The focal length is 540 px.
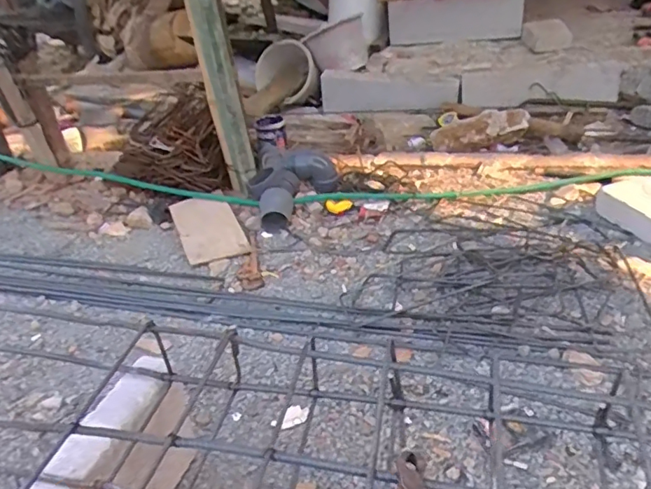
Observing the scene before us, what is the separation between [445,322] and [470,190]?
0.63 meters

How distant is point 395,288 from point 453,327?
7.02 inches

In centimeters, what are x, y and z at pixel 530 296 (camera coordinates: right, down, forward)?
(44.4, 11.3, 116.4)

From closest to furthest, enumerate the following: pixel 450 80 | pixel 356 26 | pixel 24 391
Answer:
pixel 24 391, pixel 450 80, pixel 356 26

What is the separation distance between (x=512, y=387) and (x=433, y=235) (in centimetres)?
53.2

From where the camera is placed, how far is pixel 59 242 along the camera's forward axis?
165.1 centimetres

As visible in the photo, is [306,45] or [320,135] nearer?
[320,135]

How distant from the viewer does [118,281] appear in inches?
55.55

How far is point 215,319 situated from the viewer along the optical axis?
122.6 centimetres

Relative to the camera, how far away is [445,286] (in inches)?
48.56

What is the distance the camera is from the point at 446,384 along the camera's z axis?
3.351 ft

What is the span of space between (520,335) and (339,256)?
1.644 ft

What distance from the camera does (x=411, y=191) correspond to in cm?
164.9

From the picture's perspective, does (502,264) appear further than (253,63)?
No

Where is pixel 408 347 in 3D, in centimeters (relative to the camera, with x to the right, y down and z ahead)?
(17.0, 21.1, 110.2)

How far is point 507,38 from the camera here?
8.121ft

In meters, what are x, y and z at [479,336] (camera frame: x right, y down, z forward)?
(0.314, 0.188, 1.099)

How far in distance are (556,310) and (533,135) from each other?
3.397 feet

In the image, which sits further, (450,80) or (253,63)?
(253,63)

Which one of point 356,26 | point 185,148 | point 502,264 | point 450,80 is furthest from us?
point 356,26

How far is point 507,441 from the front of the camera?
2.959ft

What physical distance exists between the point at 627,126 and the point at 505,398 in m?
1.49

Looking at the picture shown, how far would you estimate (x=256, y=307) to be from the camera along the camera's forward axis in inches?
50.05
